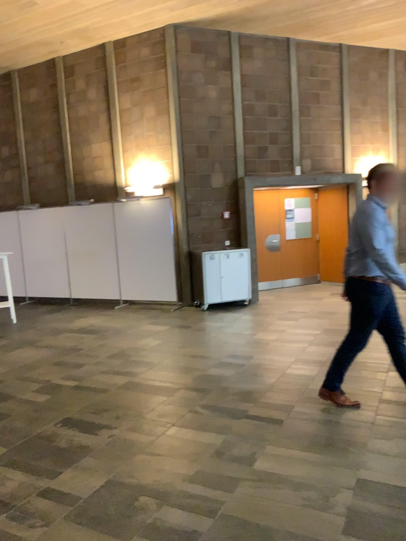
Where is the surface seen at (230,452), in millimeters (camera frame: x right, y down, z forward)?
(173, 1188, 2928)

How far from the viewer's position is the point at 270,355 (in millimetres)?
4895

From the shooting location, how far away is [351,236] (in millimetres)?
3326

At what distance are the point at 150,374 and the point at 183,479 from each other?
6.24 feet

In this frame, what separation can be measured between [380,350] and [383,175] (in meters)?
1.91

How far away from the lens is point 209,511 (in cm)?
236

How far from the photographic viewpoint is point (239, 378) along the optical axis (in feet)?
14.0

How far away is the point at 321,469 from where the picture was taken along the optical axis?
2.68 metres

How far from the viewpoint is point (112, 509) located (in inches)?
95.5

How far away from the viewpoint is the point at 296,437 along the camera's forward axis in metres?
3.08

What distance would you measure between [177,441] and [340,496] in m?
1.14

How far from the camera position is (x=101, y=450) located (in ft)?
10.0

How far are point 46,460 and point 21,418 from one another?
2.74ft

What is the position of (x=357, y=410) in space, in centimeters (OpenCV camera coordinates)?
(116, 107, 343)

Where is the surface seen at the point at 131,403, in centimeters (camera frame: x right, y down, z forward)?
(-61, 113, 381)

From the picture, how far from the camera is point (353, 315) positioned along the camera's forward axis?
133 inches
